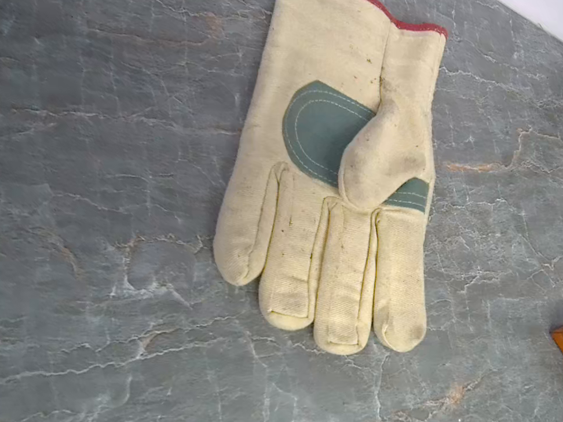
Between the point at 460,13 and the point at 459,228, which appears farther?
the point at 460,13

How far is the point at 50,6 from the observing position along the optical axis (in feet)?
0.865

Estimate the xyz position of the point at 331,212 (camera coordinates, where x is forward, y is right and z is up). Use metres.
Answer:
(0.252, 0.033, -0.001)

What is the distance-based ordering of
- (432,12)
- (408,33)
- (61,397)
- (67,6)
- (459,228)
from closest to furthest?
1. (61,397)
2. (67,6)
3. (459,228)
4. (408,33)
5. (432,12)

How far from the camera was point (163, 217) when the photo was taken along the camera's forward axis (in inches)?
9.57

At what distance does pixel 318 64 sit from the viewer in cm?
28.4

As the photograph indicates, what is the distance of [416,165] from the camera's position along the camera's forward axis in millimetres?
267

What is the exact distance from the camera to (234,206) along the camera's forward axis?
238mm

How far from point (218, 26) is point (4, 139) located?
129 mm

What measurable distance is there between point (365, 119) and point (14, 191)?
19.6 cm

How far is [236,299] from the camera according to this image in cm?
23.8

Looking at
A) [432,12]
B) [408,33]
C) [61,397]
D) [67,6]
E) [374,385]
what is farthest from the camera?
[432,12]

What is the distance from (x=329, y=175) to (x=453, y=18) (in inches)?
8.31

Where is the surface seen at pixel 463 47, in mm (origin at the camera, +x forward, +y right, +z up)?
(342, 167, 142)

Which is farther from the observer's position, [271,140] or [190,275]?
[271,140]

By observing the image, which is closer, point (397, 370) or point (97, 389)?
point (97, 389)

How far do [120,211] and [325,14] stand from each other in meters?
0.184

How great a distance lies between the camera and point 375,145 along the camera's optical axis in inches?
10.10

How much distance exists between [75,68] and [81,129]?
0.033 metres

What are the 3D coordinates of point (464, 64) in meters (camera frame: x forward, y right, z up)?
(0.337, 0.165, 0.126)

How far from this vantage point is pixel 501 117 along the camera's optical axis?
0.332 meters

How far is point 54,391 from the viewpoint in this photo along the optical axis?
21.0cm

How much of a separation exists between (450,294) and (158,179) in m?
0.203
